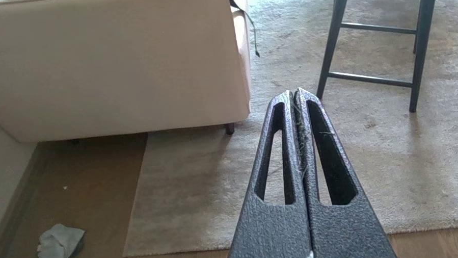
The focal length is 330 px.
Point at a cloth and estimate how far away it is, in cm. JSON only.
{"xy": [58, 244], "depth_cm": 102.4}
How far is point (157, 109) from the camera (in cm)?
107.9
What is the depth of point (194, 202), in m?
1.13
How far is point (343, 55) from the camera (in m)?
1.54
